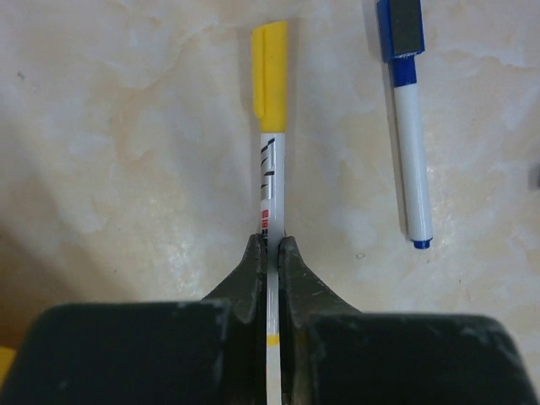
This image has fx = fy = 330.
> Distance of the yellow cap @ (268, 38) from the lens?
around 12 centimeters
